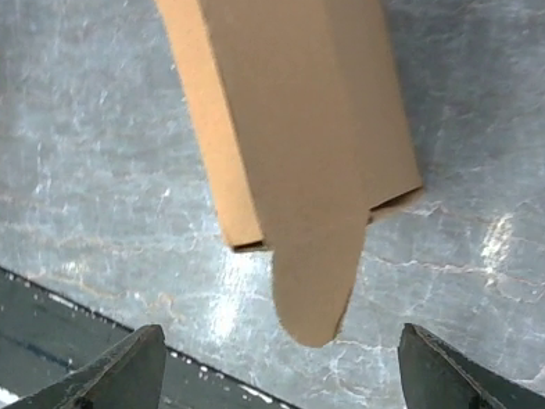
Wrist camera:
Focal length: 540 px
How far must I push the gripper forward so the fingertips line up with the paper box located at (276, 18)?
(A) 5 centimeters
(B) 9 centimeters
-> (B)
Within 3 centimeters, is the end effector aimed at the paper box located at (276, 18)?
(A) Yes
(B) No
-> (B)
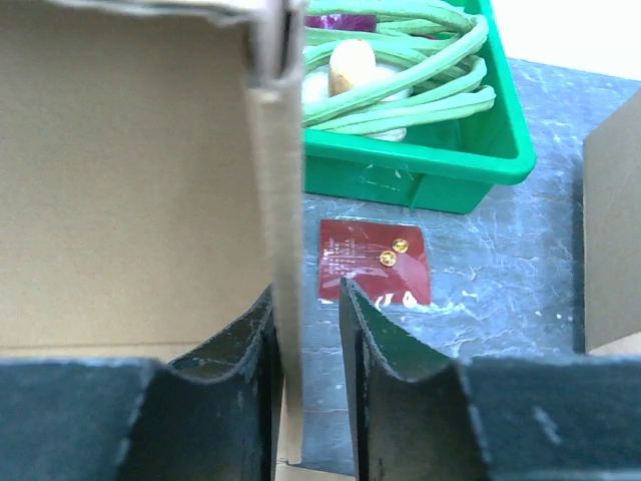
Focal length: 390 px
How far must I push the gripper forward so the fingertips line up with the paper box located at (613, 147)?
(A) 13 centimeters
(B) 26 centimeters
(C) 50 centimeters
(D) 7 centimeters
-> (A)
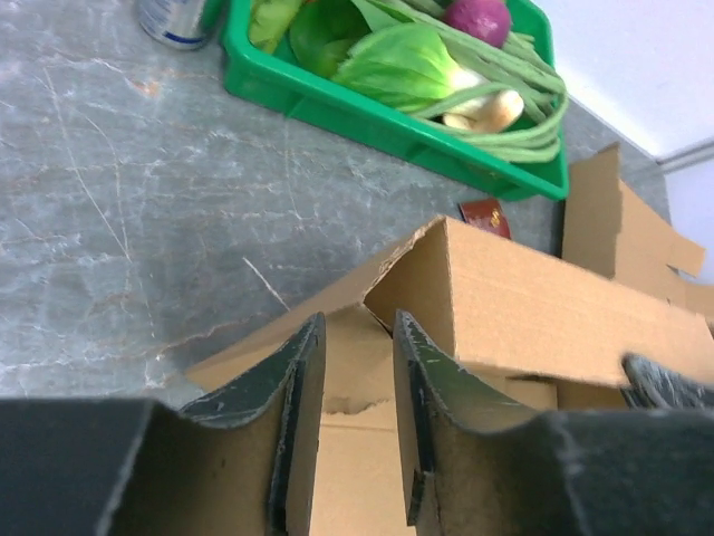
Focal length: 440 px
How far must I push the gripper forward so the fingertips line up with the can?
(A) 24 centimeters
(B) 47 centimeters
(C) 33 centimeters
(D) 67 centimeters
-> (A)
